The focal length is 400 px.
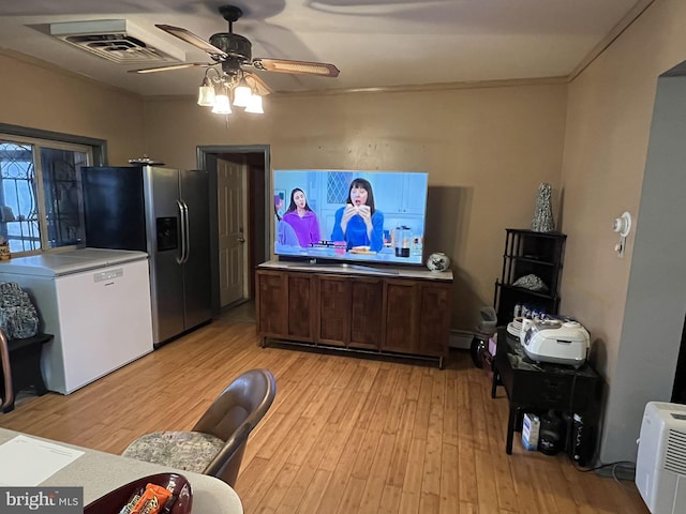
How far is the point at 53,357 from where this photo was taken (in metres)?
3.00

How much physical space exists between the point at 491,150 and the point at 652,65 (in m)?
1.80

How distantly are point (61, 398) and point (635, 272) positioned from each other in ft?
12.8

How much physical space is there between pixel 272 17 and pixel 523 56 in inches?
76.4

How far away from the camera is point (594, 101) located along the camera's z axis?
289cm

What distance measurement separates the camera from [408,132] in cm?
400

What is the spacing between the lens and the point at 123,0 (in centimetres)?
230

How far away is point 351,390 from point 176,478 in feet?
7.99

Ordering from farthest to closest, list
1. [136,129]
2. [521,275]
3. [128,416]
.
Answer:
1. [136,129]
2. [521,275]
3. [128,416]

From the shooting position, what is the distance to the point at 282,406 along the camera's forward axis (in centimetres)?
296

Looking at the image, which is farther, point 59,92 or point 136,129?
point 136,129

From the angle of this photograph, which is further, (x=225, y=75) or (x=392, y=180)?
(x=392, y=180)

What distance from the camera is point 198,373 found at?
3473 millimetres

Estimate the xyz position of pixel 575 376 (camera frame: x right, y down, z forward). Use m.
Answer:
(1.36, 0.70, 2.32)

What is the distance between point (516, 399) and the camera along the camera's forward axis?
2.41m

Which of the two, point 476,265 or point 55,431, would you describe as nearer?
point 55,431

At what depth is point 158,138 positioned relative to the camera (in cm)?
475

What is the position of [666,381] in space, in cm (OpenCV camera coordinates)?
(177, 69, 217)

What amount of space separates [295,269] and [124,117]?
8.82 feet

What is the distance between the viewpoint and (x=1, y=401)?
2074 mm

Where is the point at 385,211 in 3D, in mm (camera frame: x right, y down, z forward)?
(407, -437, 3797)

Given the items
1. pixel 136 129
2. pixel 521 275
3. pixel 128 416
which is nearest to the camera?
pixel 128 416

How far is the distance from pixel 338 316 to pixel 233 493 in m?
2.82
